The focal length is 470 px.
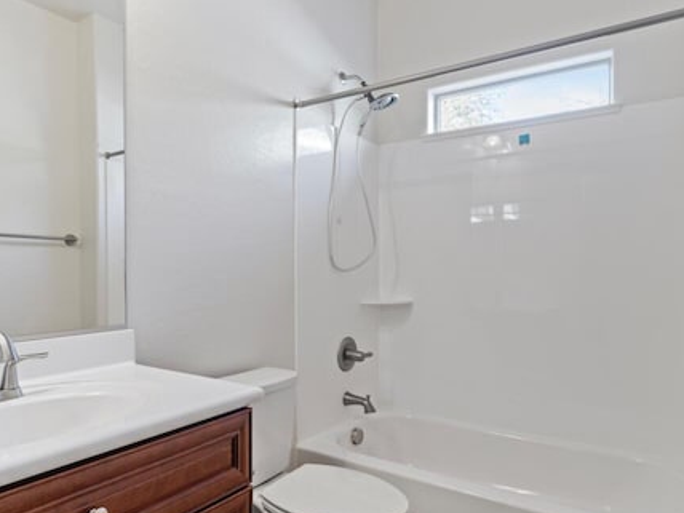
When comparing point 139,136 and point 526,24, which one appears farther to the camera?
point 526,24

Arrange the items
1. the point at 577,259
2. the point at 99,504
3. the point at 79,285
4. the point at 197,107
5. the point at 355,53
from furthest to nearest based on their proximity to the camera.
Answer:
the point at 355,53
the point at 577,259
the point at 197,107
the point at 79,285
the point at 99,504

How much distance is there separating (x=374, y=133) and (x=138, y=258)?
1630mm

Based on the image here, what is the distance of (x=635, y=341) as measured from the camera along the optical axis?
1983mm

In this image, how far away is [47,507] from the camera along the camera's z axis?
2.26ft

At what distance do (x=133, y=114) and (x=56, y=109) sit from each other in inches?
8.0

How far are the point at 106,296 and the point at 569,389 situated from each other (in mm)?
1950

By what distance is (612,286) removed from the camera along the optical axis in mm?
2047

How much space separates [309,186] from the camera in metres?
2.16

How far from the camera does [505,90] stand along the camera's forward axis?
2435 mm

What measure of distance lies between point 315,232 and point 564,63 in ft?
4.65

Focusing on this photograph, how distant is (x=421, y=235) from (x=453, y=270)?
266mm

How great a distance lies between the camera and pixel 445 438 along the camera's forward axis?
92.1 inches

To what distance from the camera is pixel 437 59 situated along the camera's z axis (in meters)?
2.57

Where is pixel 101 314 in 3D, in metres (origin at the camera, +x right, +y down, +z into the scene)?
(-0.68, 0.17, 1.35)

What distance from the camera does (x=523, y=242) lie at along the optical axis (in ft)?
7.43

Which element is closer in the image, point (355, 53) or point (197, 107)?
point (197, 107)

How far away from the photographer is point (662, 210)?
1.95 meters

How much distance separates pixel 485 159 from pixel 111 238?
5.77 feet

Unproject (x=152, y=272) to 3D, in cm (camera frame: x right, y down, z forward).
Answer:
(-59, 5, 149)

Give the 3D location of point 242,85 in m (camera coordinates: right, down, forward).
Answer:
(-0.37, -0.64, 1.83)

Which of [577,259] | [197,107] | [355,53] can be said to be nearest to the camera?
[197,107]

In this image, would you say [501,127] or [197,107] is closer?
[197,107]
